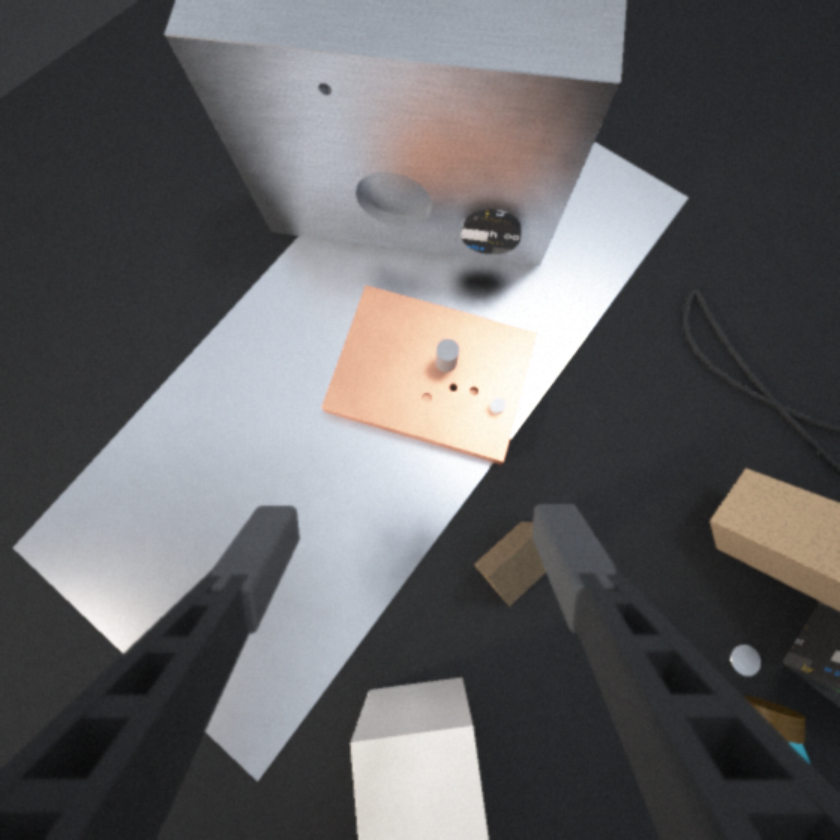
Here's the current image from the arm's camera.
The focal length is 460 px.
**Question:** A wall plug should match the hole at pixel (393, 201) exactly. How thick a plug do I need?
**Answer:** 2 inches.

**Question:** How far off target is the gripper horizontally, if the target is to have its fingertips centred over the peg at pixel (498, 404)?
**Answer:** 4 inches.

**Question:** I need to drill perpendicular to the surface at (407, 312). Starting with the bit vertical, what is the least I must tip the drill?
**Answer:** 0 degrees.

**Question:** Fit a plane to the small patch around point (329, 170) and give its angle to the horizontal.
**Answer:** 90 degrees.

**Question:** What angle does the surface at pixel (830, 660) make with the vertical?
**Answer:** 0 degrees.

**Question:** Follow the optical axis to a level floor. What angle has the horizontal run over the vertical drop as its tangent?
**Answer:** 13 degrees.

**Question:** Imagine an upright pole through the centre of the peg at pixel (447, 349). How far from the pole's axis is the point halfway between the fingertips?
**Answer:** 4 inches.

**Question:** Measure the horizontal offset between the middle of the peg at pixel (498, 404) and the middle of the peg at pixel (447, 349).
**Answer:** 2 inches.

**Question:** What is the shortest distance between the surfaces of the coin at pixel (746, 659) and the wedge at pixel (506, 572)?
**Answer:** 5 inches.

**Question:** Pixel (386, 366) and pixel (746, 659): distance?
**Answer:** 12 inches.

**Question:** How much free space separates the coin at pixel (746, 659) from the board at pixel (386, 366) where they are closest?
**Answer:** 7 inches.

